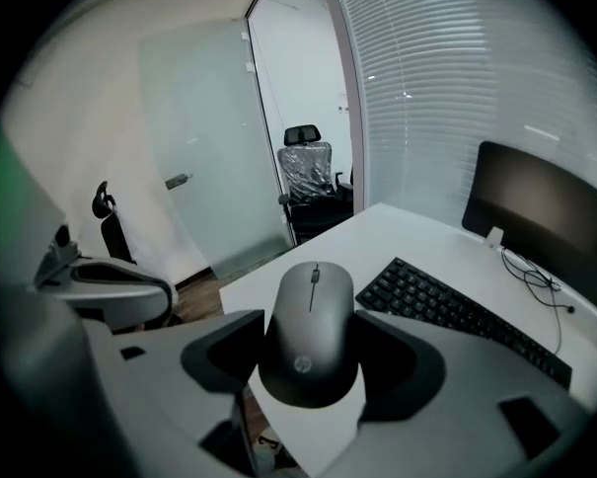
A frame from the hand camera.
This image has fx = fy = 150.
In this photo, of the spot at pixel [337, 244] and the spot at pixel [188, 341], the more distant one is the spot at pixel [337, 244].
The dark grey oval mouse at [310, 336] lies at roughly 7.6 centimetres from the camera.
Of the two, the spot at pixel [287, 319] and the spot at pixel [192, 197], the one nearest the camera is the spot at pixel [287, 319].
